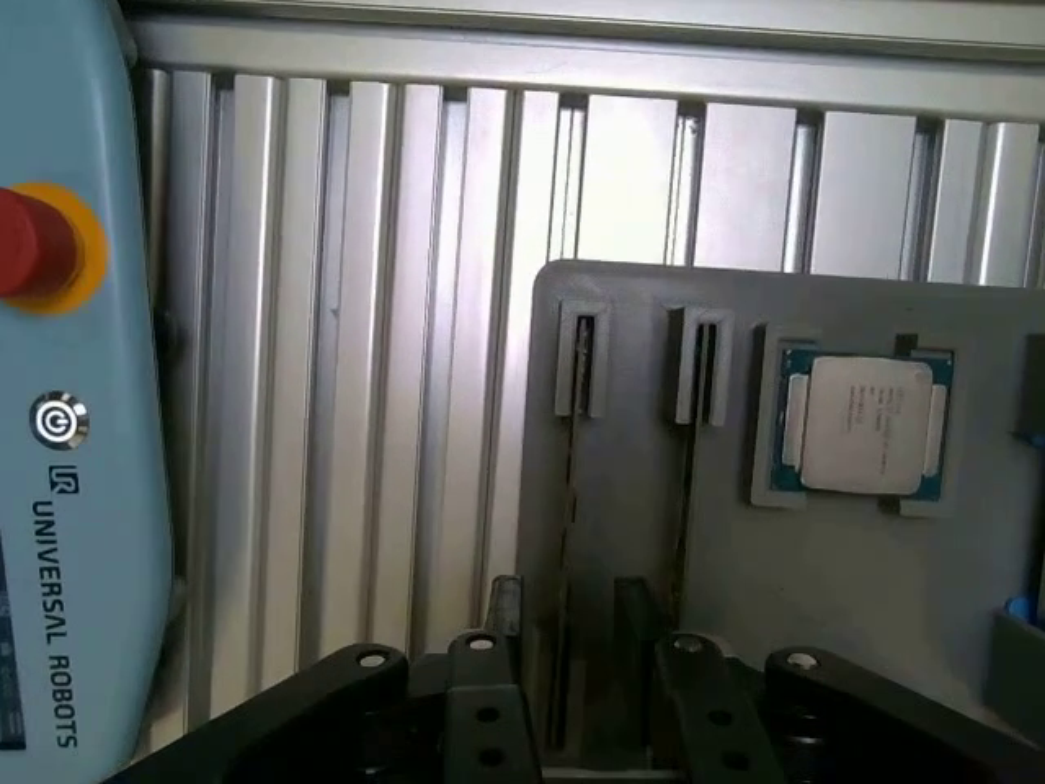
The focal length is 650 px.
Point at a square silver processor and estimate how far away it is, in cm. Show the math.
Location: (869, 404)
Edges: (859, 358), (859, 492)
Size in the image = 492 - 358 = 134 px
Actual size ~ 4.2 cm
Distance = focal length * actual size / size in the image = 650 * 4.2 / 134 = 20.4 cm
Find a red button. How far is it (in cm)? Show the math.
Location: (38, 240)
Edges: (38, 200), (38, 296)
Size in the image = 296 - 200 = 96 px
Actual size ~ 2.6 cm
Distance = focal length * actual size / size in the image = 650 * 2.6 / 96 = 17.6 cm
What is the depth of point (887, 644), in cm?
21.5
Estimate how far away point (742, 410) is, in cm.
21.1
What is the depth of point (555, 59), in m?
0.217
